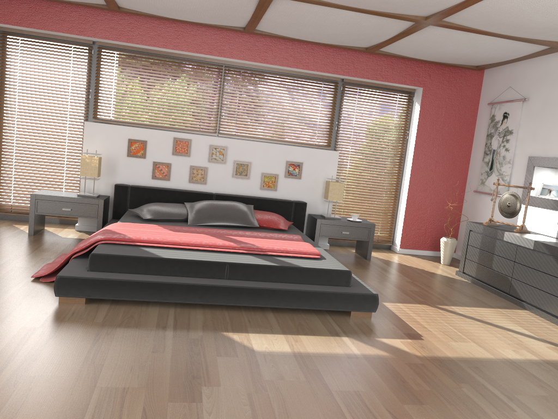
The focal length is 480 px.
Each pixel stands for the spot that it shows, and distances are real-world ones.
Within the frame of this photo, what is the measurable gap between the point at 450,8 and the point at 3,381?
380 centimetres

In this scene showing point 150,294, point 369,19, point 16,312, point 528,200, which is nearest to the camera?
point 16,312

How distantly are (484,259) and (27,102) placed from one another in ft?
17.0

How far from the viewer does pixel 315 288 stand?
344cm

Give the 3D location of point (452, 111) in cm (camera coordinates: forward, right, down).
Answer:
(611, 220, -124)

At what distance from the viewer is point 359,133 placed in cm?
618

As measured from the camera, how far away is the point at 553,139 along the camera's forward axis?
15.9 ft

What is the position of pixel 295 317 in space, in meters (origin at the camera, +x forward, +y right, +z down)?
(3.33, 0.11, 0.75)

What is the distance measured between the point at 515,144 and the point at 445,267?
5.21 feet

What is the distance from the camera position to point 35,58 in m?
5.31

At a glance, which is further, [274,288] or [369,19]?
[369,19]

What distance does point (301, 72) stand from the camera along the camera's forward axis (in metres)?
5.85

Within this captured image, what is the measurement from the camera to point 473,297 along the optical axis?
14.5 ft

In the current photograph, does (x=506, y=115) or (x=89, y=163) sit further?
(x=506, y=115)

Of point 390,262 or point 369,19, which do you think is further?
point 390,262

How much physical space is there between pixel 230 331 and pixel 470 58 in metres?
3.98

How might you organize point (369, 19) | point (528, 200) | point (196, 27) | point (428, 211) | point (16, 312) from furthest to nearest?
point (428, 211) → point (196, 27) → point (528, 200) → point (369, 19) → point (16, 312)

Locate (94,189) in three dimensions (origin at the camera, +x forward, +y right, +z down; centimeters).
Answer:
(535, -204, -23)

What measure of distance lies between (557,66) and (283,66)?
287 centimetres

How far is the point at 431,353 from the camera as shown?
2.96 m

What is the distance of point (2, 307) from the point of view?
2.91 meters

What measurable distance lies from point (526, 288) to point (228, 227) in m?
2.81

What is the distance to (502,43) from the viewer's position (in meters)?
4.53
